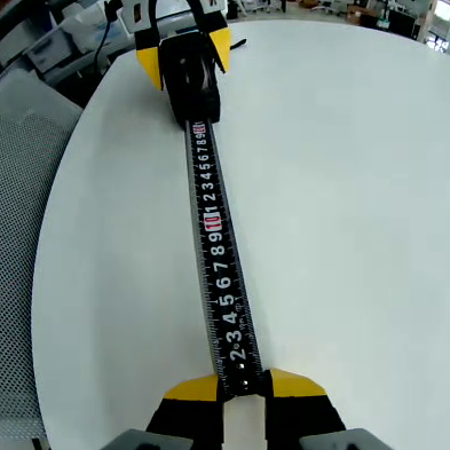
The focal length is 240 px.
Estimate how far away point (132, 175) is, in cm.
18.7
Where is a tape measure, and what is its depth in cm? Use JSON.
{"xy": [235, 354], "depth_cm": 11.6}
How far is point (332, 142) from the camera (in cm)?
18.4
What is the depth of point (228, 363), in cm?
11.3
